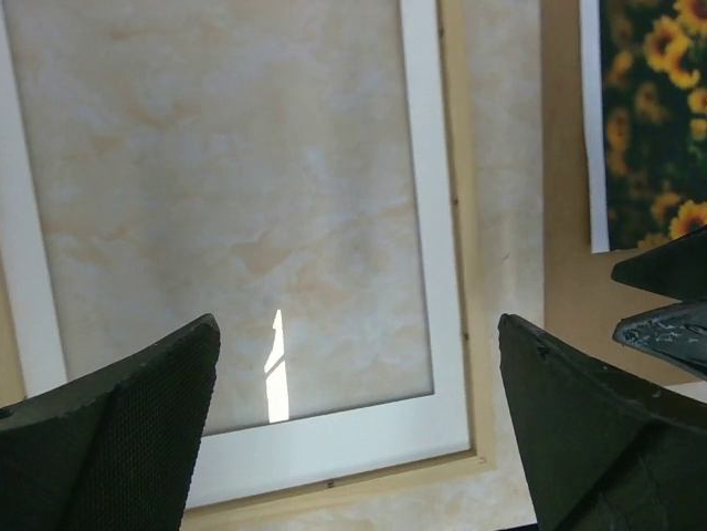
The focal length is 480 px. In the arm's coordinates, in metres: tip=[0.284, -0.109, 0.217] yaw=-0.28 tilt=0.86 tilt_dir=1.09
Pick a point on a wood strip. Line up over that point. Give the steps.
Wood strip: at (4, 336)
Where the gripper would land: (298, 282)
Gap right in the picture ≈ -0.189 m
Gap up in the picture ≈ -0.031 m
Picture right, in the arm's axes = (cos(yaw), sin(yaw)) = (cos(-0.28), sin(-0.28)) = (0.961, -0.276)
Picture up, in the arm's axes = (-sin(yaw), cos(yaw)) = (0.276, 0.961)
Move = gap right · picture right + gap up · picture up = -0.189 · (0.961, -0.276) + (-0.031) · (0.276, 0.961) = (-0.190, 0.022) m
Goal = tip + move = (0.284, -0.109) + (-0.190, 0.022) = (0.094, -0.087) m
Length of the move = √((-0.190)² + 0.022²) = 0.191 m
Lined up already (within 0.02 m)? 0.191 ≥ 0.02, so no
